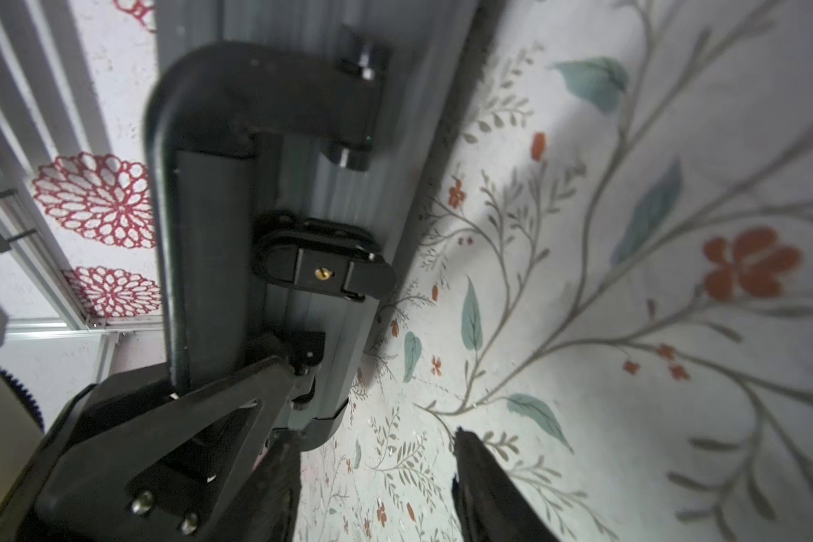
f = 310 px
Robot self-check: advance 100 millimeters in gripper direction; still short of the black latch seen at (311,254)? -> no
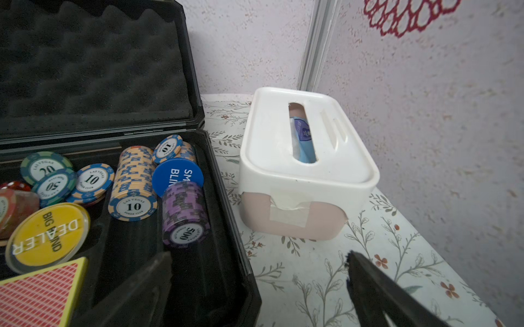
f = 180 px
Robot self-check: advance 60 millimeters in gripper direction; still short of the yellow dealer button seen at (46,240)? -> no
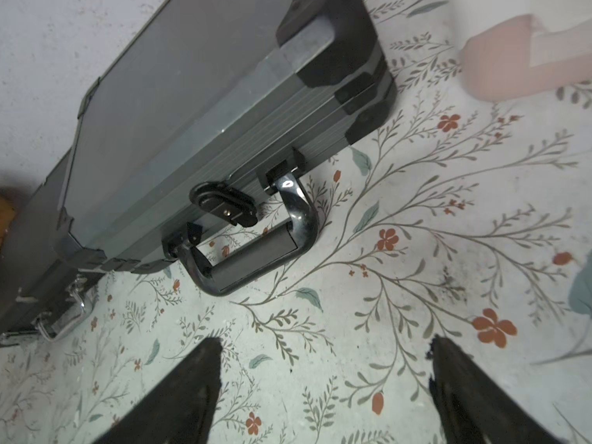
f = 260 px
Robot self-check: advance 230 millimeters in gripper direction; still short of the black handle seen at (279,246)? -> no
